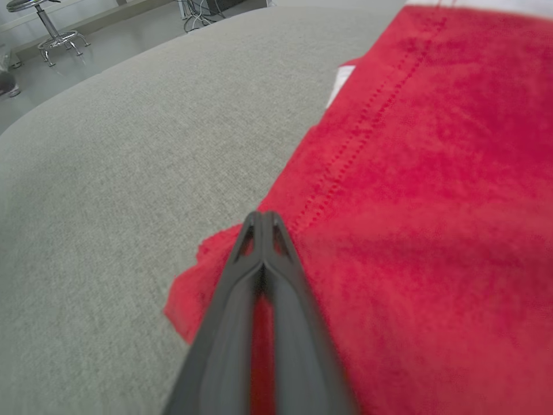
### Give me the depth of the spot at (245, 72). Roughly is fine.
about 26 cm

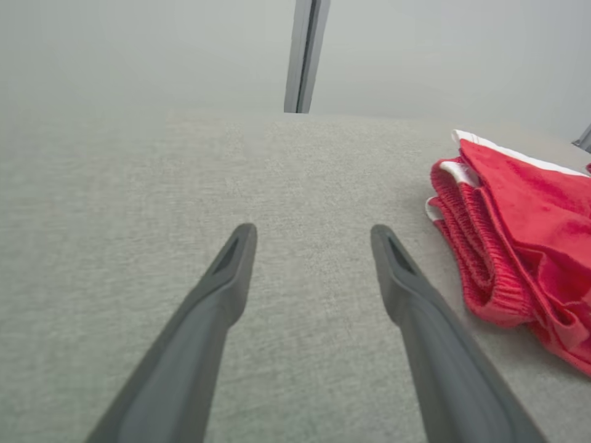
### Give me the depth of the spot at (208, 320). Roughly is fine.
about 7 cm

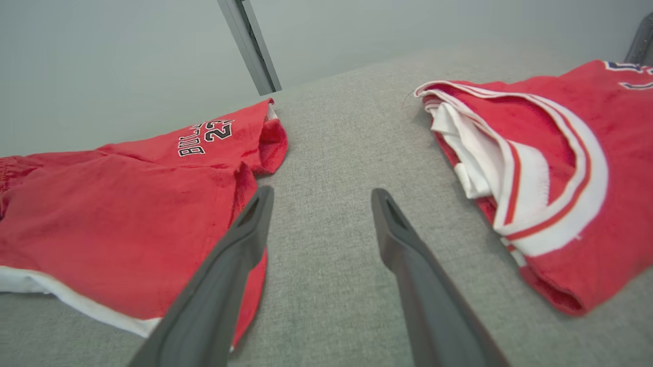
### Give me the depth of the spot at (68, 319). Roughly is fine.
about 16 cm

